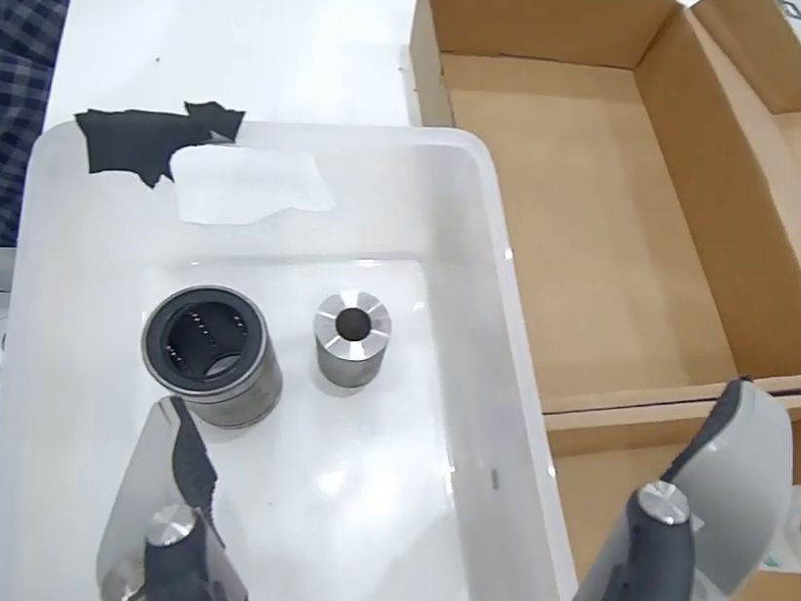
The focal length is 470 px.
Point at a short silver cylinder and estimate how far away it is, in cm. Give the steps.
Location: (350, 323)
Edge pixels: (315, 338), (390, 338)
Size in the image = 390 - 315 = 75 px
Real size ≈ 3.7 cm
Distance from the camera = focal length × real size / size in the image = 470 × 3.7 / 75 = 23.2 cm
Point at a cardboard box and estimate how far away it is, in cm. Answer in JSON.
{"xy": [696, 228], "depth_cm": 35.7}
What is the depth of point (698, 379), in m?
0.319
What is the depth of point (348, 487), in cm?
26.0
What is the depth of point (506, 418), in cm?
20.5
